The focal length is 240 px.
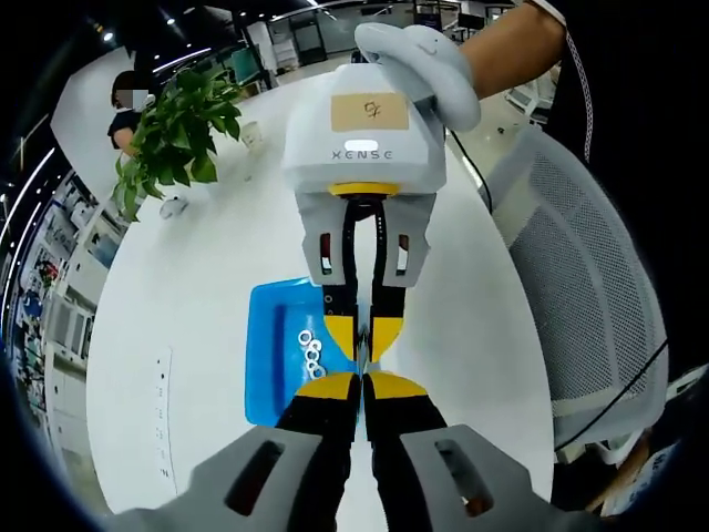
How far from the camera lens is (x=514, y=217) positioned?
34.2cm

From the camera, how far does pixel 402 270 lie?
6.05 inches

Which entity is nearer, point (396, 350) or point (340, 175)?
point (340, 175)

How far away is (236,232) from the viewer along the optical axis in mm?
413

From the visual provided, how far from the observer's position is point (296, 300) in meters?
0.30

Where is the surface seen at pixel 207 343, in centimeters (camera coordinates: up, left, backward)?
(-12.1, 23.8, -29.8)

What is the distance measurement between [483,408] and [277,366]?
0.835 feet

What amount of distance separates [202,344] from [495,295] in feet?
1.45

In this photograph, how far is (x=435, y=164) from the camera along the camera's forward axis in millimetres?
72

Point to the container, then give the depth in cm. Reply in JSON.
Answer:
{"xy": [270, 355], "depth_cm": 26.7}

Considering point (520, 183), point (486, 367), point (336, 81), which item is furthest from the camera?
point (520, 183)

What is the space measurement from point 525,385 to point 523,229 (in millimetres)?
265

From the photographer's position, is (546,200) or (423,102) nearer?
(423,102)

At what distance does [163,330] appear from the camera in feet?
1.06

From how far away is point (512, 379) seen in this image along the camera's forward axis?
20.9cm

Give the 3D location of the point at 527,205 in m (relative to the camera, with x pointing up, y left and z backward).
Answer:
(0.100, -0.280, -0.304)

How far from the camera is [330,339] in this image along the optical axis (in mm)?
274

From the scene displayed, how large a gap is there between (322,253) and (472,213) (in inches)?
11.59
